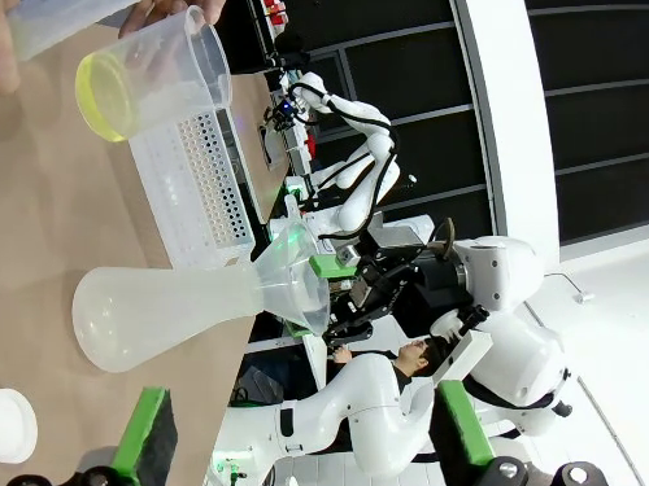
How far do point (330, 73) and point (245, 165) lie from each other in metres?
2.664

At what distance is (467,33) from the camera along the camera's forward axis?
3822mm

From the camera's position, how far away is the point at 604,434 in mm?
2674

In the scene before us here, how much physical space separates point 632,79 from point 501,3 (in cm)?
173.5

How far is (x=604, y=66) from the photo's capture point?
394.7 centimetres

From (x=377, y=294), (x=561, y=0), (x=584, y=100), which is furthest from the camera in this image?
(x=584, y=100)

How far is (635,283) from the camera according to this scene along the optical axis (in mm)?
4075

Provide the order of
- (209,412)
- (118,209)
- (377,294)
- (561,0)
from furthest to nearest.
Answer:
(561,0), (209,412), (118,209), (377,294)

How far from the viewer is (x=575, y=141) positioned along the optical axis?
13.970ft

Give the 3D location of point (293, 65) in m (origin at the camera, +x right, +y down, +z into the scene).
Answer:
(-0.257, -1.575, 3.953)

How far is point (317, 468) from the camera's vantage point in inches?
127.00

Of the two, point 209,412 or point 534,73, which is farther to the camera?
point 534,73

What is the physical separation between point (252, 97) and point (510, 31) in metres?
2.878

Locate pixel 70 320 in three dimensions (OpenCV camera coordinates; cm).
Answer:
(-22.5, 6.8, 37.1)

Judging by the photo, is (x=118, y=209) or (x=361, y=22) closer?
(x=118, y=209)

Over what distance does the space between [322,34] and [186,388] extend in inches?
156.78

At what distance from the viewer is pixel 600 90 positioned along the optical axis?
404.6 cm

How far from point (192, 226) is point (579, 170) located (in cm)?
471.7

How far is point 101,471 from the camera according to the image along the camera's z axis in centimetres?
8.8

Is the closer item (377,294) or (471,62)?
(377,294)

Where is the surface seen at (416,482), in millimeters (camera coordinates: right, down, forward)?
(644, 1633, 2887)

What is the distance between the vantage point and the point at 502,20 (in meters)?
3.719

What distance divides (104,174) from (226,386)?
1.269ft
